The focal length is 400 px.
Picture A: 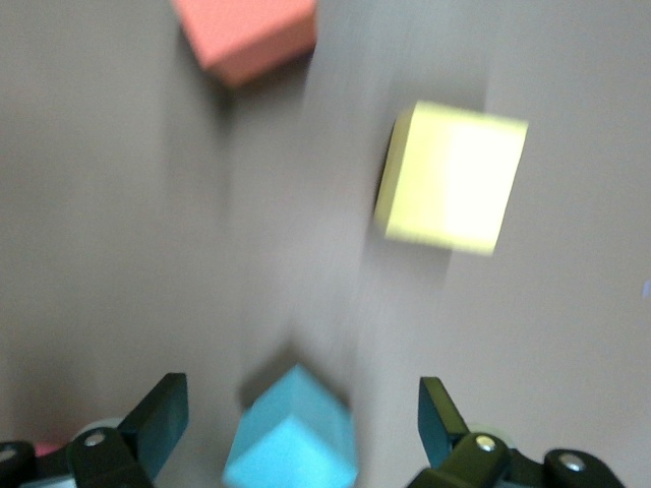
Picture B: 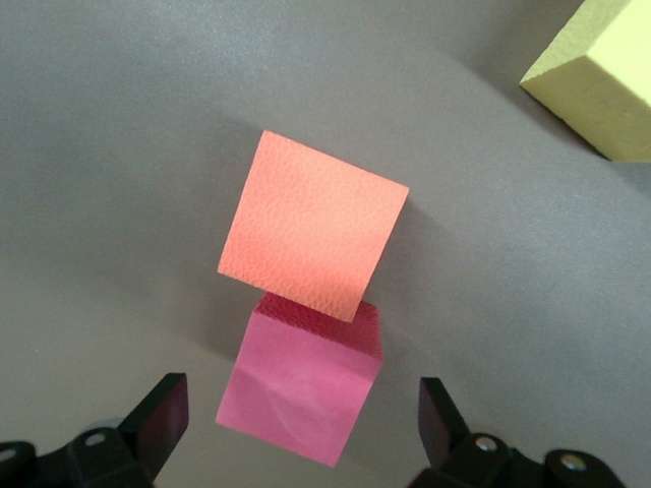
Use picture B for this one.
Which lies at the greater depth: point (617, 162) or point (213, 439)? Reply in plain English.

Point (213, 439), I'd say.

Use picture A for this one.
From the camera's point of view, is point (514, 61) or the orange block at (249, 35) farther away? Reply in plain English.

Looks like point (514, 61).

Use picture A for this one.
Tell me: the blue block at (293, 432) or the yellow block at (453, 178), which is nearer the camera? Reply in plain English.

The yellow block, it seems.

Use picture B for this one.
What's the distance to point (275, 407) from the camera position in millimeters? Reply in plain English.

Around 175 millimetres.

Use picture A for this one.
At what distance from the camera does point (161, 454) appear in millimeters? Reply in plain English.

That's 128 millimetres.

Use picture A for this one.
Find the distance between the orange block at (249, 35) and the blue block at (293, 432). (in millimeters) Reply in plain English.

About 221 millimetres.

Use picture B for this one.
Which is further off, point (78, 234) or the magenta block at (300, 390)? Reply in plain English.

That's point (78, 234).

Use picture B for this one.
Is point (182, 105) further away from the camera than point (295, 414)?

Yes.

